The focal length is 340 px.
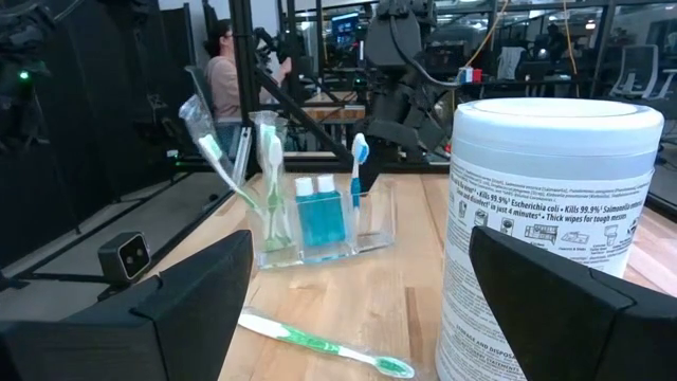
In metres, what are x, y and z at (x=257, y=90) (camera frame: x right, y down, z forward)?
(-0.175, -0.218, 0.762)

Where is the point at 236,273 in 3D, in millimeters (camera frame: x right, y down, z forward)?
(-27, 23, 93)

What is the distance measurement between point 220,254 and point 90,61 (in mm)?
3341

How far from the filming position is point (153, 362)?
0.197 feet

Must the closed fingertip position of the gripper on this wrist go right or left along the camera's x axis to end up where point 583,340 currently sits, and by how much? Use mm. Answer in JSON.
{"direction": "right", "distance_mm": 39}

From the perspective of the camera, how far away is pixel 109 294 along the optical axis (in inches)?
15.35

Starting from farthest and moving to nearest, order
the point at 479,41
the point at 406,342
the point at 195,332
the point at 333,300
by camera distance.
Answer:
the point at 479,41 → the point at 333,300 → the point at 406,342 → the point at 195,332

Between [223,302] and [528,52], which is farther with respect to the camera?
[528,52]

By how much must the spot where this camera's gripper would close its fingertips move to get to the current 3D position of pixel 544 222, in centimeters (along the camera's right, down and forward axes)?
(9.7, -0.1, 6.9)

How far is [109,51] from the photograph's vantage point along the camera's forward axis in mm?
2836

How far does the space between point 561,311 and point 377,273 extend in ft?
1.16

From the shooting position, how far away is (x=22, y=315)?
162.4 cm

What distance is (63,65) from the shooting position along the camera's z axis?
2.44 m

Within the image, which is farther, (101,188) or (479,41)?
(479,41)

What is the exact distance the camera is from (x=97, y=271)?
6.595ft

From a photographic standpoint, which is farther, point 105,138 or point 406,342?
point 105,138

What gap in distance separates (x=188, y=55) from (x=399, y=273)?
3.82 m

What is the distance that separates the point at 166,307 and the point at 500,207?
0.17 metres

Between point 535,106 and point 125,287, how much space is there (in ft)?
1.47

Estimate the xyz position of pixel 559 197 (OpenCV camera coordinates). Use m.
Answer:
(0.111, 0.004, 0.171)

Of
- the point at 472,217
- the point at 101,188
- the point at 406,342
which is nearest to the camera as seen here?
the point at 472,217

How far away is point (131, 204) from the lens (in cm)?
303.4

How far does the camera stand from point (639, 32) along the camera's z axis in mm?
4169

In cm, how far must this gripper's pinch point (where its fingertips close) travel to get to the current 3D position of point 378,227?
43.0

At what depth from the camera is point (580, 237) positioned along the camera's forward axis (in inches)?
6.92

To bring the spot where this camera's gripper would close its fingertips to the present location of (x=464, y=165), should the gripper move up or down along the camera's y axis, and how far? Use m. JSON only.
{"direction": "up", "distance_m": 0.032}

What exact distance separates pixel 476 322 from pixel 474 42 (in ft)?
14.96
